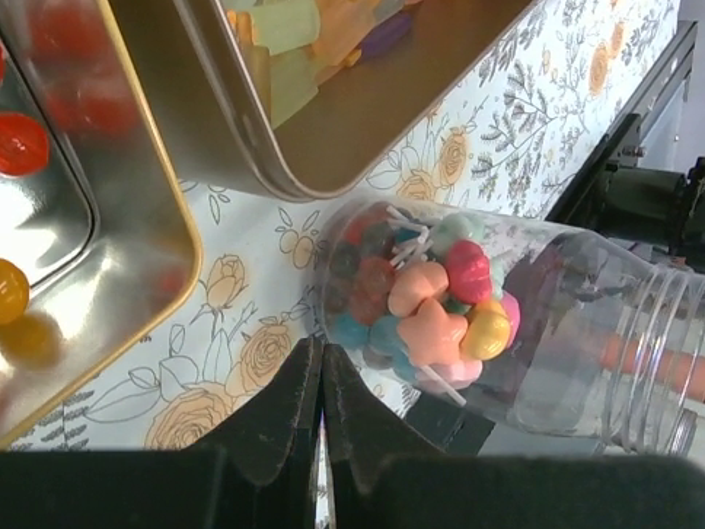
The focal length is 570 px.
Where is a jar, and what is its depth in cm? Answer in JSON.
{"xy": [530, 322], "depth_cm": 19.0}
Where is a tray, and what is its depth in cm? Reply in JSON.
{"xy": [109, 257], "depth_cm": 15.1}
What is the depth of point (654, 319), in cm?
16.9
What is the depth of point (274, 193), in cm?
12.8
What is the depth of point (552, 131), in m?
0.39
